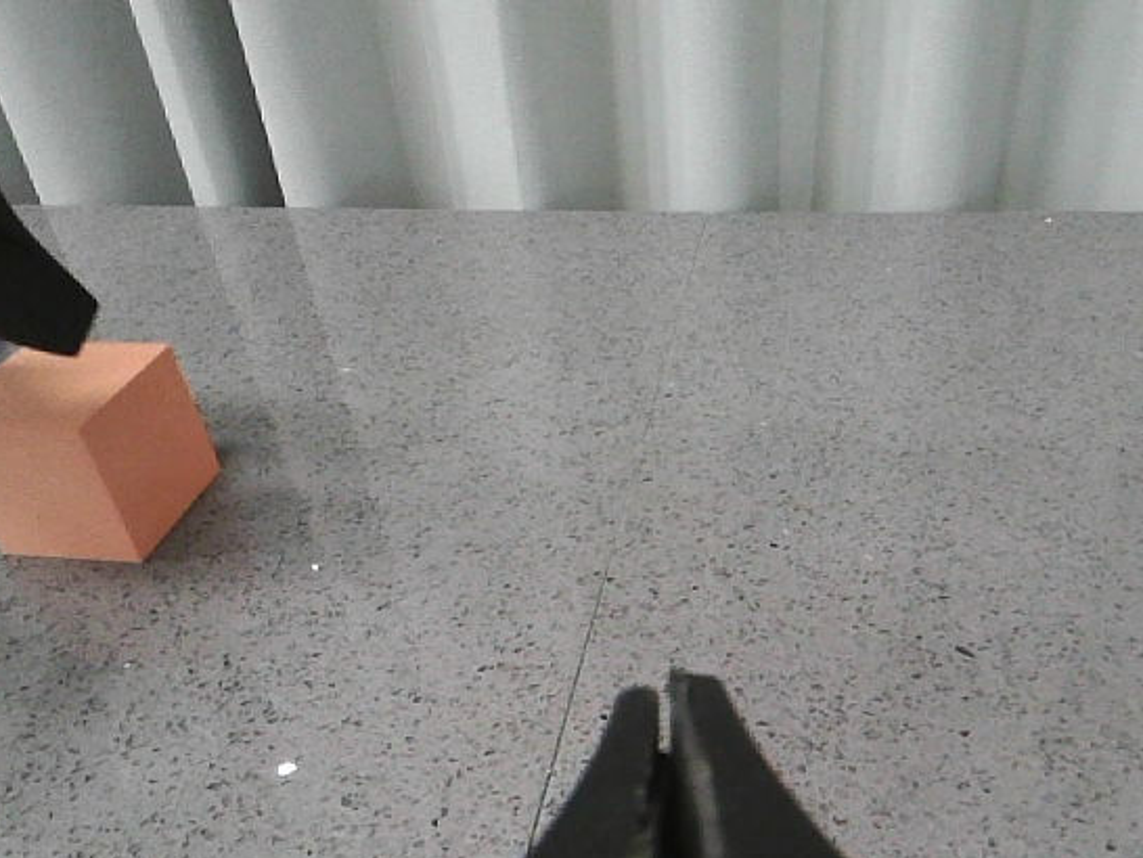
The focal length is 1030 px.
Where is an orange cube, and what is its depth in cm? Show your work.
Position in the image: (103, 455)
Edges: (104, 342), (104, 559)
Span in the image = 559 − 342 = 217 px
True span ≈ 8.3 cm
Depth = focal length × true span ÷ span in the image = 1030 × 8.3 ÷ 217 = 39.4 cm
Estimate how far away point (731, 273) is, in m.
0.567
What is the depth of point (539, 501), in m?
0.409
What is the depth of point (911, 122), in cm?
60.2
